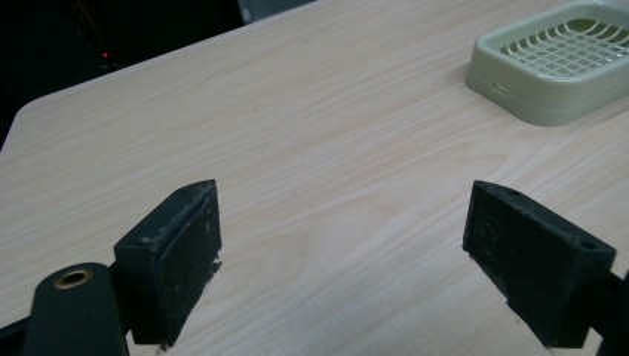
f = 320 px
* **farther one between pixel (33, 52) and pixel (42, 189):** pixel (33, 52)
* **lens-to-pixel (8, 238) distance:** 23.5 cm
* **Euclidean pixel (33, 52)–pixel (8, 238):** 116.7 cm
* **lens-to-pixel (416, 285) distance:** 16.1 cm
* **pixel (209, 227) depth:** 8.8 cm
